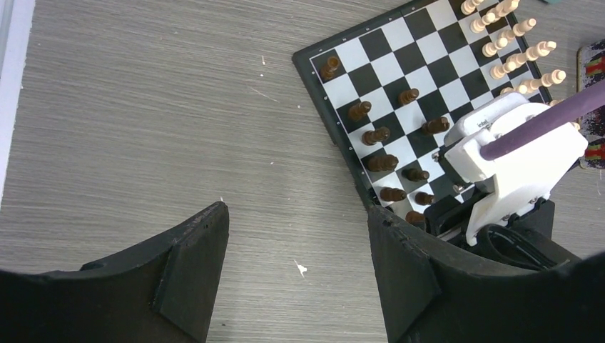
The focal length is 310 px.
<question>to reach the checkered board located at [412, 49] do the jaws go right? Write 1 for yes and 0 for no.</question>
<answer>1</answer>
<question>Sideways move to line up with the dark pawn located at [374, 136], please. I need it in cm. Digits only. Positive means left.</question>
<answer>-7.9</answer>
<question>remaining fingertip advance to the checkered board located at [412, 49] (cm)? Digits only.</question>
<answer>26.6</answer>
<question>What's the range from the camera to the dark pawn located at [374, 136] (cm)? Digits only.</question>
<answer>32.4</answer>
